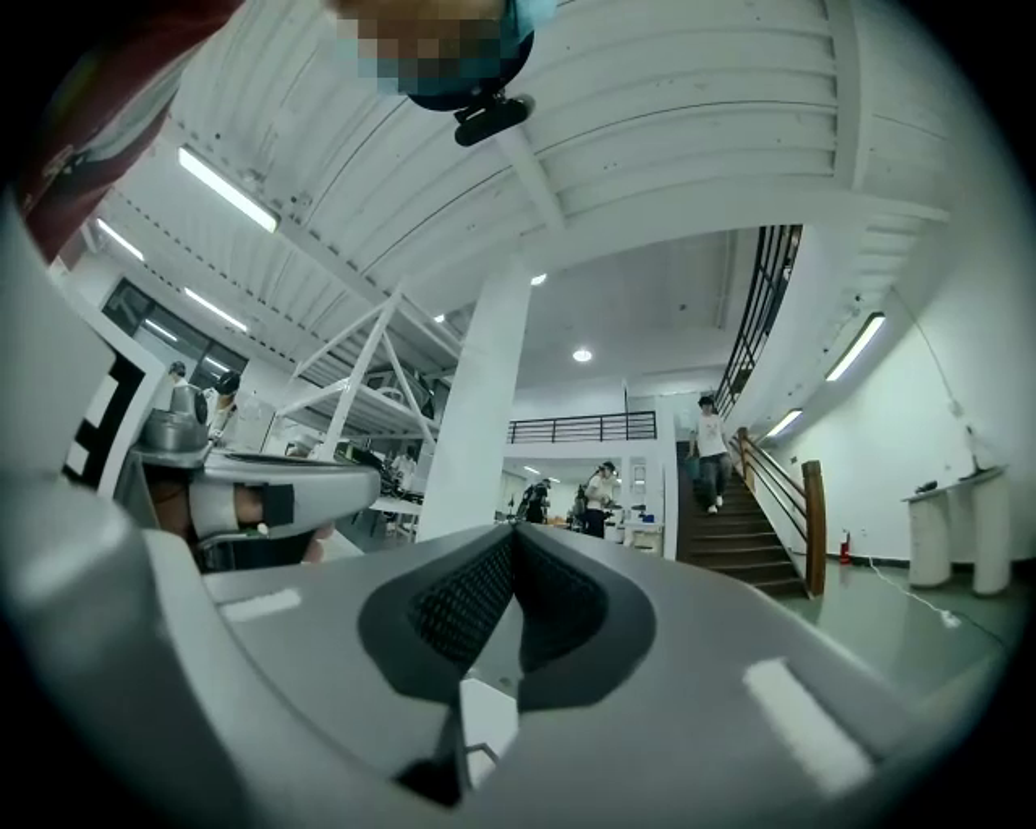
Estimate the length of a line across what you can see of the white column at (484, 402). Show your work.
Actual size ≈ 30.9 cm
Edge pixels: (448, 395), (510, 407)
Size in pixels = sqrt((510 - 448)^2 + (407 - 395)^2) = 63 px
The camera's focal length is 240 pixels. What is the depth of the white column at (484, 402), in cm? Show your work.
Depth = focal length * actual size / size in pixels = 240 * 30.9 / 63 = 117.7 cm
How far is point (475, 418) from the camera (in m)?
1.057
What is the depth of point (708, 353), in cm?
518.1
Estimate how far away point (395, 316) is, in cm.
107.8
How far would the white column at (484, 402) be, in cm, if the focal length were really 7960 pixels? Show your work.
Depth = focal length * actual size / size in pixels = 7960 * 30.9 / 63 = 3904.2 cm
